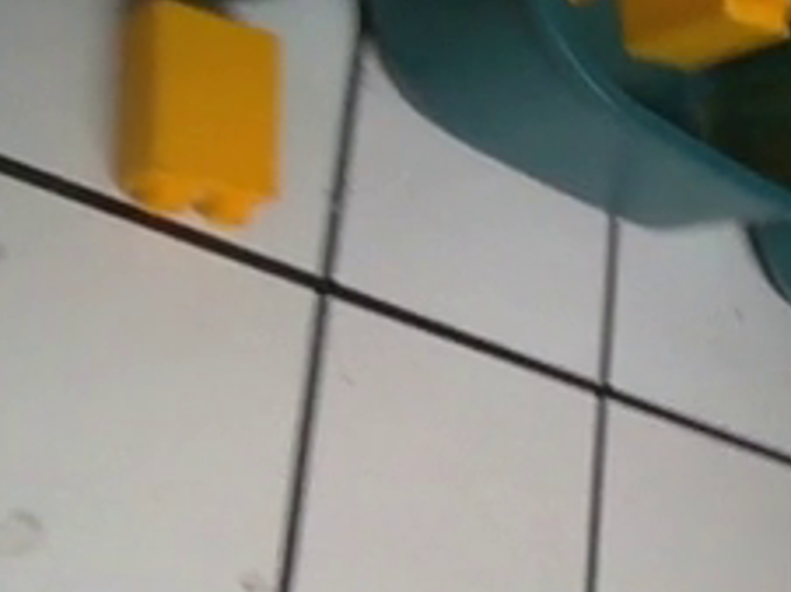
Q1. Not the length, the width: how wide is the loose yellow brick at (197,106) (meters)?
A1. 0.036

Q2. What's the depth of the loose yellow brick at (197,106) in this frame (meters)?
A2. 0.288

